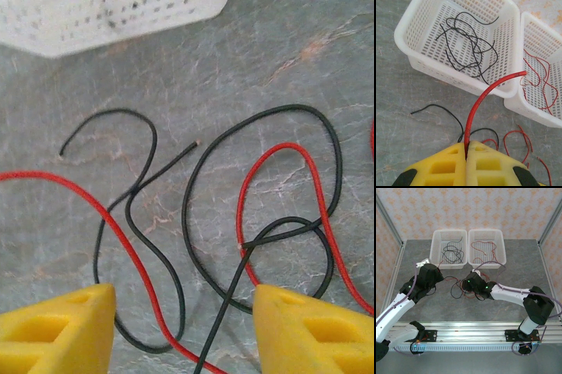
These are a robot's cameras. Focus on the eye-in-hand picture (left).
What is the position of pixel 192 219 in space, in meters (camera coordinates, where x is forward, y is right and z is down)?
(0.205, 0.003, 0.022)

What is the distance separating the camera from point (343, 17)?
18.5 cm

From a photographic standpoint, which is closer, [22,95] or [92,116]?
[92,116]

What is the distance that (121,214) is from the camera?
0.232m

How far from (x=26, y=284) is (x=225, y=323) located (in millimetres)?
182

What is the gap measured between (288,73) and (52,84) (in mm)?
230

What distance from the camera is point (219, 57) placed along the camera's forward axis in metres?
0.219

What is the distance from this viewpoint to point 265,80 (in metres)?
0.200

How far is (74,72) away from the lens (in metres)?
0.290

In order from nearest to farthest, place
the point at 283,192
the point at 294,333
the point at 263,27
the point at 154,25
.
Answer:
the point at 294,333, the point at 283,192, the point at 263,27, the point at 154,25

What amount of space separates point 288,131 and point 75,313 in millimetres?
159

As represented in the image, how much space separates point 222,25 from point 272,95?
0.072 m

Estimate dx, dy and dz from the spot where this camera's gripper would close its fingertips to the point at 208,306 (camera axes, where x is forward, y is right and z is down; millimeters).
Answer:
(94, 14, 39)

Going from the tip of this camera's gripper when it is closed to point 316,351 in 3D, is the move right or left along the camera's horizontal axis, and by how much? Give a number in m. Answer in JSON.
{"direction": "right", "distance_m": 0.025}

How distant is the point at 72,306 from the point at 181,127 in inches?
6.58

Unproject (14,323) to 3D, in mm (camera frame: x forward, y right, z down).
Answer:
(67, -38, 30)

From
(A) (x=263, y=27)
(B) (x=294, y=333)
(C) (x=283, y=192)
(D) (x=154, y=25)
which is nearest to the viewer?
(B) (x=294, y=333)

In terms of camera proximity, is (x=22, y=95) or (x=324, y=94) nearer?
(x=324, y=94)

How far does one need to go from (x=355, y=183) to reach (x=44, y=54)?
287mm

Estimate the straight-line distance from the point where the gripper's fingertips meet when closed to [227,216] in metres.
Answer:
0.105

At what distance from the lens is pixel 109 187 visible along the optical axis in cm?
24.2

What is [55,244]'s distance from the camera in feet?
0.843

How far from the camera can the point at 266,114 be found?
0.194 metres

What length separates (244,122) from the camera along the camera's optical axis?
19.9cm

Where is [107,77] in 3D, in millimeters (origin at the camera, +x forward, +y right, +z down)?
(268, -71, -97)

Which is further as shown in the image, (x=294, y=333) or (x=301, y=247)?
(x=301, y=247)

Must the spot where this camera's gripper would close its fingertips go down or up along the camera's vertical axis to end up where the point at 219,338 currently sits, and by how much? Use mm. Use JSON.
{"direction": "down", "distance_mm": 55}
